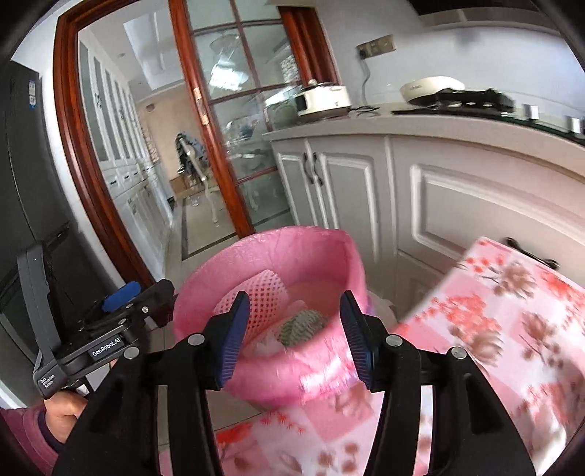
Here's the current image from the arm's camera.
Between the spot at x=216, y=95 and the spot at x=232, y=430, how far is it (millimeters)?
Taking depth into account, the spot at x=232, y=430 and the spot at x=216, y=95 are 1366mm apart.
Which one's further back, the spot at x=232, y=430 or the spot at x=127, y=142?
Of the spot at x=232, y=430 and the spot at x=127, y=142, the more distant from the viewpoint is the spot at x=127, y=142.
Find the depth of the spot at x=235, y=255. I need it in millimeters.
The distance from the camera to the spot at x=235, y=255 comes out to 353mm.
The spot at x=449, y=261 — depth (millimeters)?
Along the camera's viewing axis, the spot at x=449, y=261 is 441mm out.
